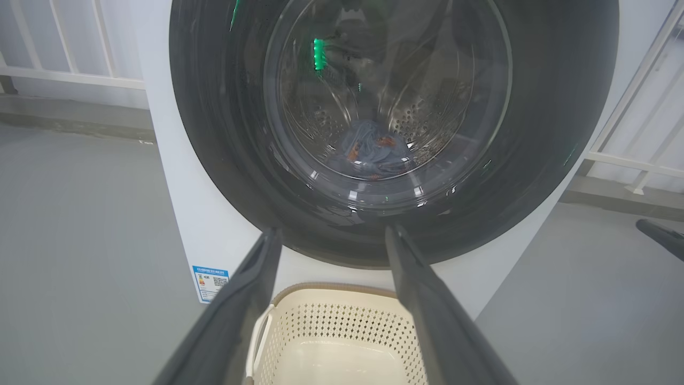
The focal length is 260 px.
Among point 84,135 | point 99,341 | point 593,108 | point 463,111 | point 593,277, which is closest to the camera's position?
point 593,108

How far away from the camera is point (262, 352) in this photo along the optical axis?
0.363 metres

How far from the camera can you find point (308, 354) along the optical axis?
489mm

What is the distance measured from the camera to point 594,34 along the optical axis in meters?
0.229

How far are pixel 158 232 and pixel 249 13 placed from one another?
669mm

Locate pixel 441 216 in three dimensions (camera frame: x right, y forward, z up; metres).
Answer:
(0.141, 0.364, -0.040)

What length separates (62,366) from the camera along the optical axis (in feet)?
1.320

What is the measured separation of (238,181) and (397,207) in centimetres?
23.0

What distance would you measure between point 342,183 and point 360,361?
1.129 feet

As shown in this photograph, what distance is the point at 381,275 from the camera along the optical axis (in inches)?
18.36

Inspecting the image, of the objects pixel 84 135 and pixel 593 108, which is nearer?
pixel 593 108

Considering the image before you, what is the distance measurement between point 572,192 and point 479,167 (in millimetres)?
1224

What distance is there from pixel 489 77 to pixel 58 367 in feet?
2.570

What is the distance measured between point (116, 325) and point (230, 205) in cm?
35.6

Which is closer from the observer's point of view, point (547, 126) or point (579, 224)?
point (547, 126)

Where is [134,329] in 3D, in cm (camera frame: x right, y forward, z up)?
(-39.1, 47.8, -26.8)

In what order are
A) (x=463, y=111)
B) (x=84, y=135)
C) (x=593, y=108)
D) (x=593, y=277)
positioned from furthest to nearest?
(x=84, y=135)
(x=593, y=277)
(x=463, y=111)
(x=593, y=108)

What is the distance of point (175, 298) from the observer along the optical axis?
0.545 metres

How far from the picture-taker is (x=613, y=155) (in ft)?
4.081

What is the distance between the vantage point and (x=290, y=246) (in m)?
0.389

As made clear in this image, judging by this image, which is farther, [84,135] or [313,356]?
[84,135]

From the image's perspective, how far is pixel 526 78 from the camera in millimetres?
276

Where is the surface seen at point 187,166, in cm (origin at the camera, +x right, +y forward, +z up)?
(-21.9, 37.2, 3.0)
